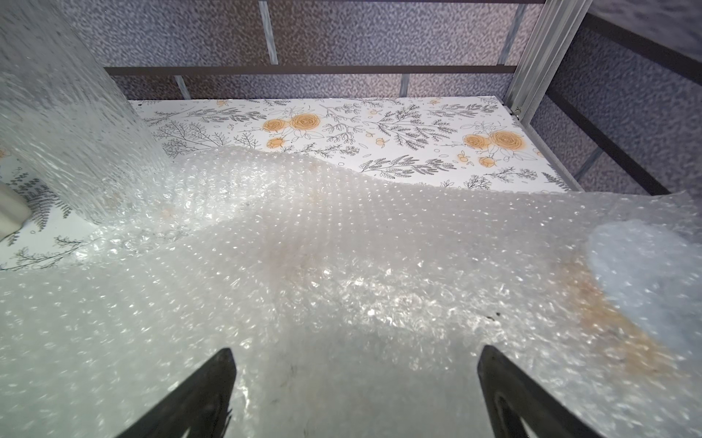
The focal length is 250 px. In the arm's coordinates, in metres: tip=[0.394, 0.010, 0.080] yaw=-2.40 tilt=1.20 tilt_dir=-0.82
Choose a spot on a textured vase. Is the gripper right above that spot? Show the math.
Textured vase: at (68, 125)
Spot straight below the gripper: (355, 394)
Gap right in the image ~ -0.200 m
Gap up in the image ~ 0.132 m
Image right, in the arm's axes = (cos(yaw), sin(yaw)) = (cos(-2.40), sin(-2.40)) = (-0.737, -0.675)
Image up, in the arm's axes = (-sin(yaw), cos(yaw)) = (0.675, -0.737)
Move = gap right * image right + gap up * image up = -0.200 * (-0.737, -0.675) + 0.132 * (0.675, -0.737) = (0.237, 0.038) m
New position = tip + move = (0.394, 0.010) + (0.237, 0.038) = (0.631, 0.048) m
Distance to move = sqrt(0.237**2 + 0.038**2) = 0.240 m
Lined up (within 0.02 m)? 0.240 >= 0.02, so no
